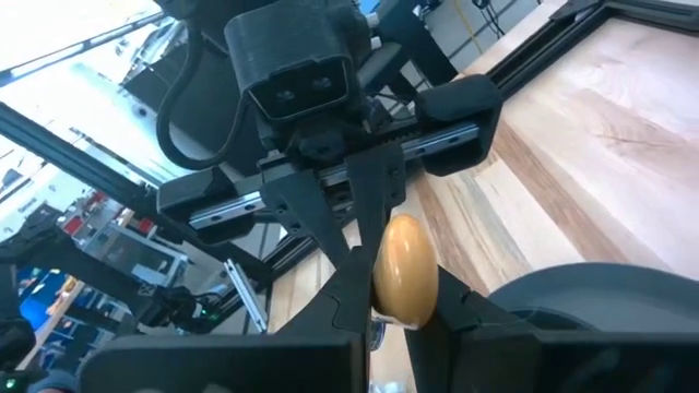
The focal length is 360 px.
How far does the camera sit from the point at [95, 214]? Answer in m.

3.224 m

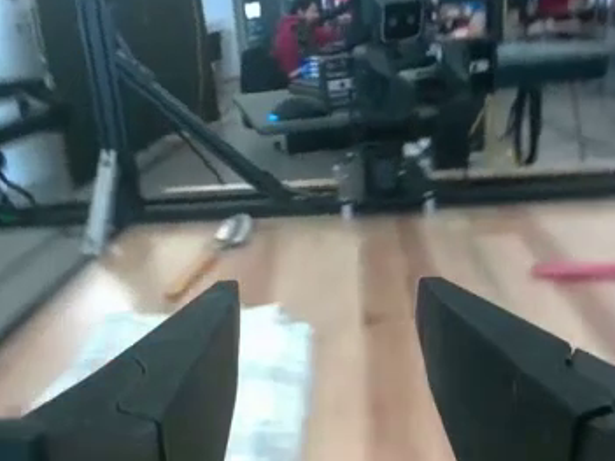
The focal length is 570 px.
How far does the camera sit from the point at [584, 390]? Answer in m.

0.067 m

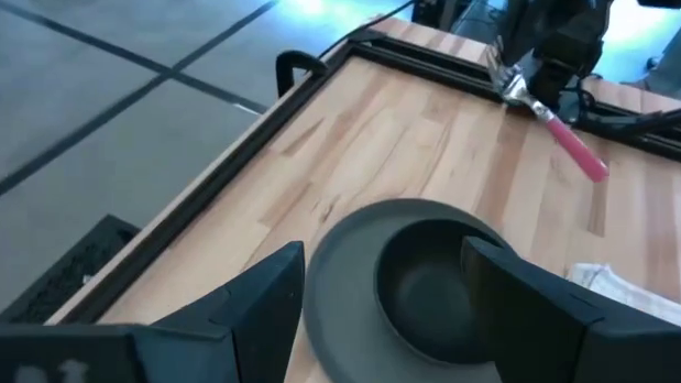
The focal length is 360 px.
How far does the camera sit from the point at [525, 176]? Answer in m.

0.533 m

